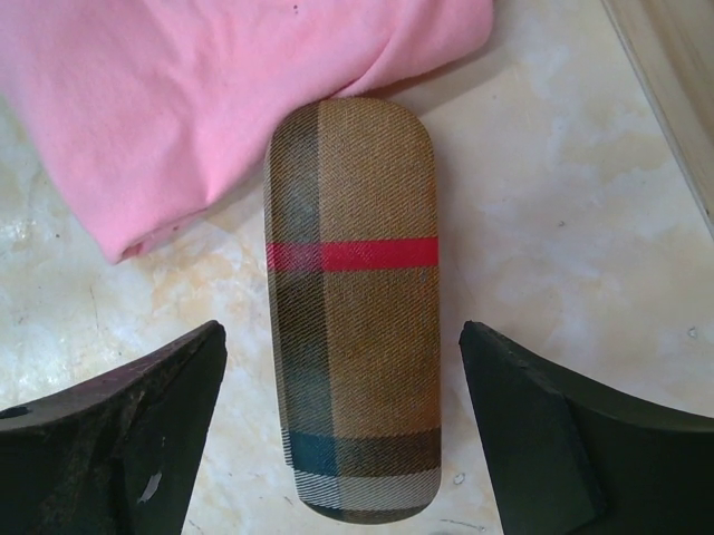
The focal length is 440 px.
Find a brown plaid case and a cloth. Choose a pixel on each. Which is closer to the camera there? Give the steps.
Brown plaid case: pixel (350, 184), depth ≈ 14.0 cm
Cloth: pixel (150, 103), depth ≈ 16.5 cm
Depths: 14.0 < 16.5
Closer to the camera: brown plaid case
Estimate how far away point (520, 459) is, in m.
0.10
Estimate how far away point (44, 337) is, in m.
0.21
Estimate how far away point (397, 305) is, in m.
0.14
